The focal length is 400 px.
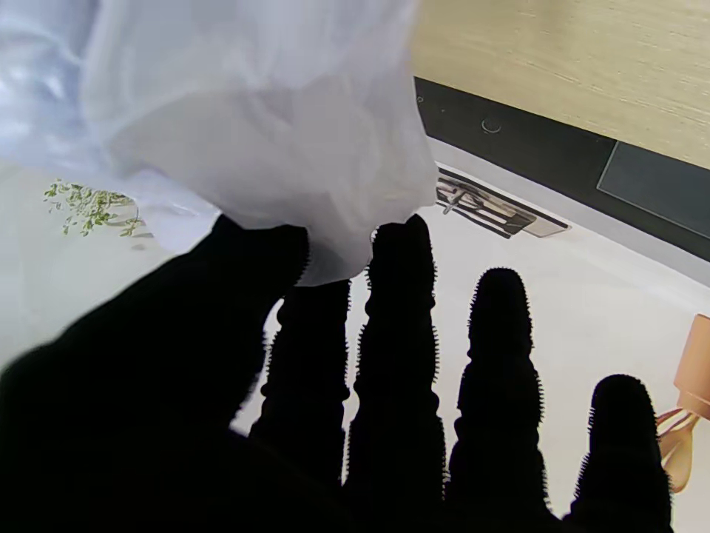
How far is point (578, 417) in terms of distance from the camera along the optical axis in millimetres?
403

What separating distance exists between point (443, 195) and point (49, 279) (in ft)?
1.594

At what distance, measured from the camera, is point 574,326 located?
16.95 inches

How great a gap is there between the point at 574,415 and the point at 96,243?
573 mm

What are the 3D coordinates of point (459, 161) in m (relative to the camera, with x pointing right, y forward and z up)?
(0.127, 0.491, 0.127)

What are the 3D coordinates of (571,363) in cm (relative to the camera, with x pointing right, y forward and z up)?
(22.5, 41.8, -10.1)

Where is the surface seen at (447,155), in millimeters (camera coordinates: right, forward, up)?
(114, 495, 136)

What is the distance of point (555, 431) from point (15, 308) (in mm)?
620

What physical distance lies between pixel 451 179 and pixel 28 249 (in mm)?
529

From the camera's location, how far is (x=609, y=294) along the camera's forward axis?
1.437 feet

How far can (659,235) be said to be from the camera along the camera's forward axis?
0.448 meters

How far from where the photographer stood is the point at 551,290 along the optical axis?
1.459 feet

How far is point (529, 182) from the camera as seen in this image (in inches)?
18.74

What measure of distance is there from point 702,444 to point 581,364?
13.2 centimetres

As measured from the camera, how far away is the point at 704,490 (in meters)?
0.375

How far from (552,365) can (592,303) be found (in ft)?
0.272

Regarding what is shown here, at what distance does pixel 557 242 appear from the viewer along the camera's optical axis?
459 mm

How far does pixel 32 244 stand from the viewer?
1.642ft
